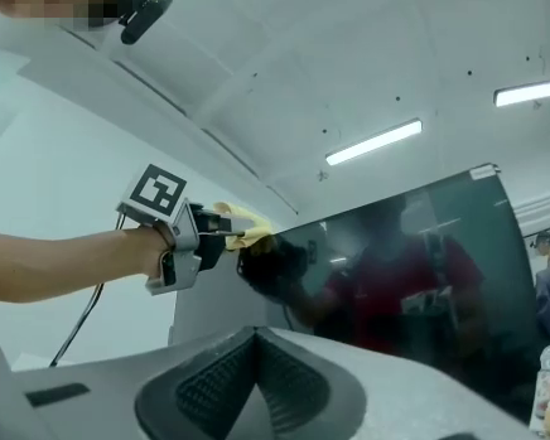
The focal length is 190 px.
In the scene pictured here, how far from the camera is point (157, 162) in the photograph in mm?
1681

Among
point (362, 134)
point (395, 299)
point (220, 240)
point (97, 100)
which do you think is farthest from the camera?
point (362, 134)

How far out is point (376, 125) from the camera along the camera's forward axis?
8.092 feet

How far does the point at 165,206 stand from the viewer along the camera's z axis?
0.659ft

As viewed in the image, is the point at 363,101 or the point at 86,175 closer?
the point at 86,175

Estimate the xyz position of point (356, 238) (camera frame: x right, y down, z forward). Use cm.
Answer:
(8.6, 1.9, 19.4)

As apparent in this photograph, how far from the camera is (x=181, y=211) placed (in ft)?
0.70

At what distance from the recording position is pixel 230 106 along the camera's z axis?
2.38m

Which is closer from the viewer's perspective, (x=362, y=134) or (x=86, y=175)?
(x=86, y=175)

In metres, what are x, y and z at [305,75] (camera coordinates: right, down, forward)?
(0.397, -1.728, 1.994)

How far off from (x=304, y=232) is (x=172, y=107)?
2.77 metres

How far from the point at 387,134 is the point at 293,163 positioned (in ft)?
5.09

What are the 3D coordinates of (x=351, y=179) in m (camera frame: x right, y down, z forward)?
(1.379, -0.734, 3.344)

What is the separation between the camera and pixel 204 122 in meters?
2.42

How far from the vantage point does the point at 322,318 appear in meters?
0.19

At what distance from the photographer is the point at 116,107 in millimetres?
1535

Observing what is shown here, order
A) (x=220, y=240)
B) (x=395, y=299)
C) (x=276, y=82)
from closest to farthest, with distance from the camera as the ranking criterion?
1. (x=395, y=299)
2. (x=220, y=240)
3. (x=276, y=82)

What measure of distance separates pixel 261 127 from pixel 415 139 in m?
2.29

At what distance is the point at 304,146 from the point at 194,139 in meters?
1.65

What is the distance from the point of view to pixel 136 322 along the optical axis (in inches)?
44.37

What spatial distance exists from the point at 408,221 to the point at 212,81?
9.073ft

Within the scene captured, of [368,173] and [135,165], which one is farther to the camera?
[368,173]

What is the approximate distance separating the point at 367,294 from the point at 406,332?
4.9cm
